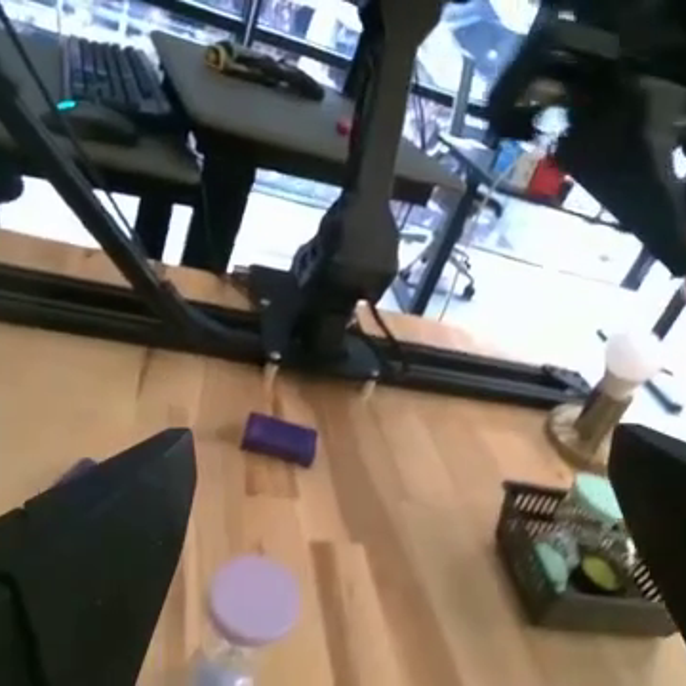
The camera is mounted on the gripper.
<question>With 0.23m more along my pointing direction, would I still be short of the lavender cap at [254, 601]?</question>
<answer>no</answer>
<question>In the wrist cam, what up/down offset separates the end effector's pointing axis from the lavender cap at [254, 601] (metres)? Number only. Count up as positive.</question>
<answer>-0.155</answer>
<question>I need to line up with the lavender cap at [254, 601]. How far sideways (metres)? Number only. Positive means right.</question>
<answer>-0.059</answer>
